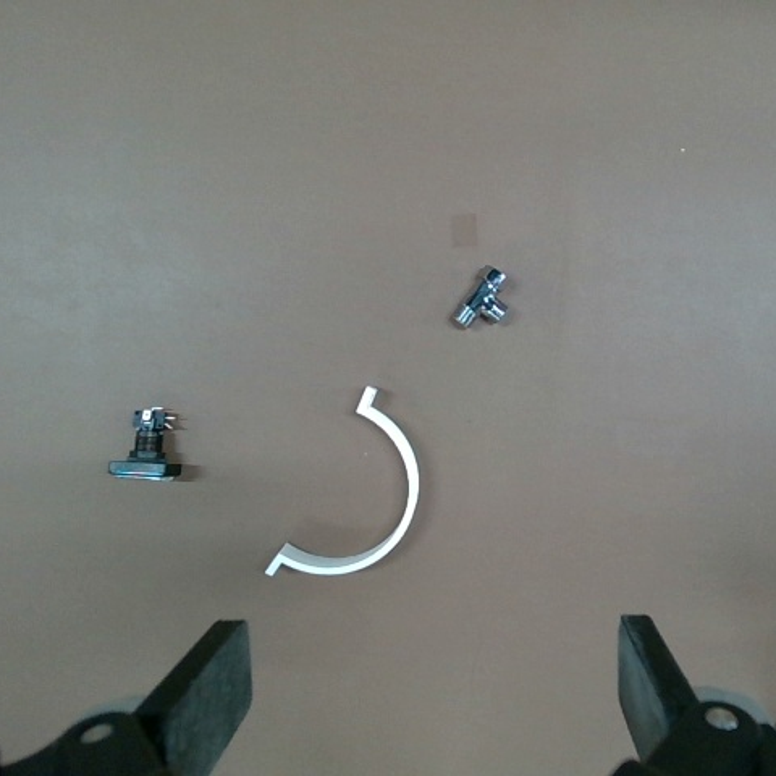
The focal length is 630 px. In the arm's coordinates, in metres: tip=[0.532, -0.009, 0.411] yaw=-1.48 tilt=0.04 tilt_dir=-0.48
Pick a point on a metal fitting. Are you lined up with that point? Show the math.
Metal fitting: at (482, 301)
Going straight down, the gripper lands at: (458, 435)
Offset right in the image ≈ 0.024 m
Offset up in the image ≈ 0.123 m
Image right, in the arm's axes = (cos(yaw), sin(yaw)) = (cos(-1.48), sin(-1.48)) = (0.091, -0.996)
Image up, in the arm's axes = (-sin(yaw), cos(yaw)) = (0.996, 0.091)
Move = offset right * image right + offset up * image up = 0.024 * (0.091, -0.996) + 0.123 * (0.996, 0.091) = (0.125, -0.013) m
Target = tip + move = (0.532, -0.009) + (0.125, -0.013) = (0.657, -0.022) m
Distance to move = sqrt(0.125^2 + (-0.013)^2) = 0.126 m
Lined up (within 0.02 m)? 0.126 >= 0.02, so no
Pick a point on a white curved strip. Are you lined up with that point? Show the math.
White curved strip: at (413, 487)
Going straight down, the gripper lands at: (458, 435)
Offset right in the image ≈ -0.042 m
Offset up in the image ≈ -0.045 m
Image right, in the arm's axes = (cos(yaw), sin(yaw)) = (cos(-1.48), sin(-1.48)) = (0.091, -0.996)
Image up, in the arm's axes = (-sin(yaw), cos(yaw)) = (0.996, 0.091)
Move = offset right * image right + offset up * image up = -0.042 * (0.091, -0.996) + (-0.045) * (0.996, 0.091) = (-0.049, 0.038) m
Target = tip + move = (0.532, -0.009) + (-0.049, 0.038) = (0.483, 0.029) m
Distance to move = sqrt((-0.049)^2 + 0.038^2) = 0.062 m
Lined up (within 0.02 m)? 0.062 >= 0.02, so no
